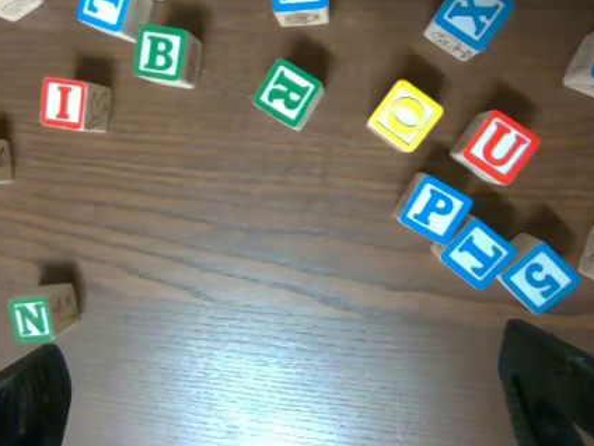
Operator: To guard the yellow block seen at (408, 112) against a sideways collision with the green cube seen at (290, 93), on which side of the yellow block seen at (408, 112) should a bumper go, left or right?
Robot: left
Operator: If a gripper meant to grasp the leftmost of the green cube seen at (290, 93) or the yellow block seen at (408, 112) in the image slipped onto the other one, which did it end up grasping?
Robot: the yellow block
